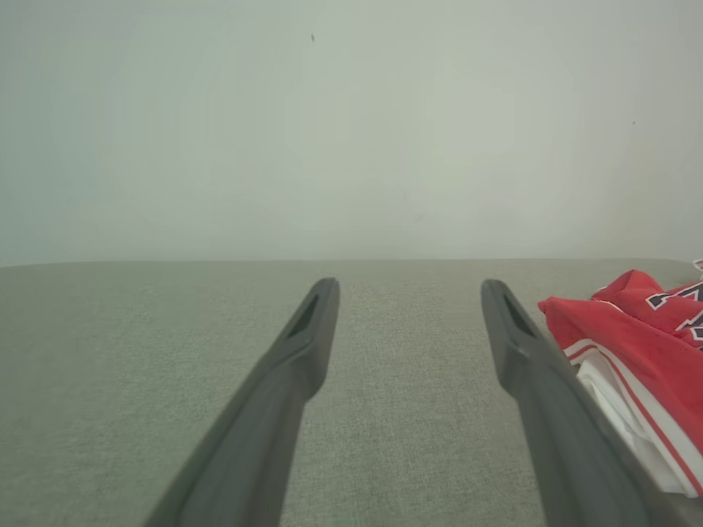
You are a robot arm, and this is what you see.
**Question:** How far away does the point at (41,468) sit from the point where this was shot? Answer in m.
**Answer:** 0.192 m.

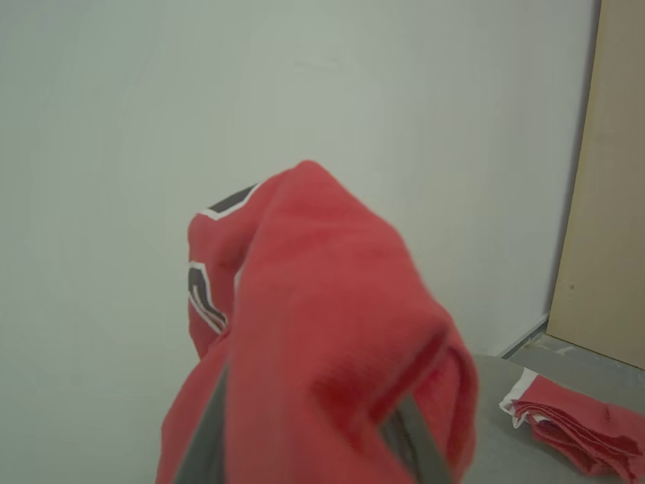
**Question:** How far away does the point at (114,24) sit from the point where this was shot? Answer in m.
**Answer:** 0.326 m.

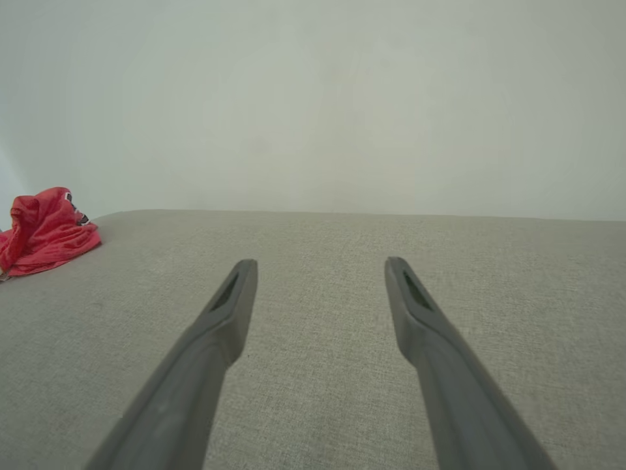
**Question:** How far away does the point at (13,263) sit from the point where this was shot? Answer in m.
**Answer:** 0.417 m.

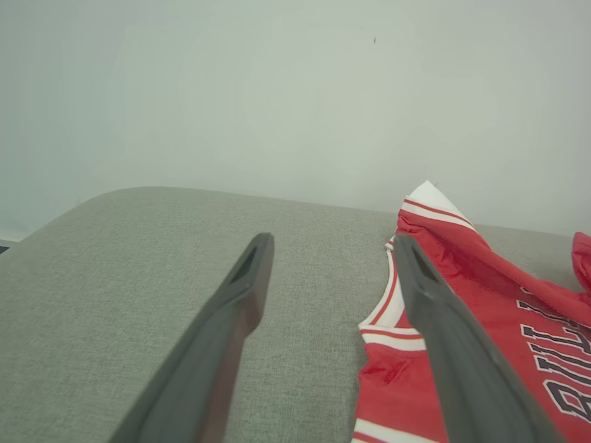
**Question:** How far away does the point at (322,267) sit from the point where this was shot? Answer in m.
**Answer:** 0.303 m.

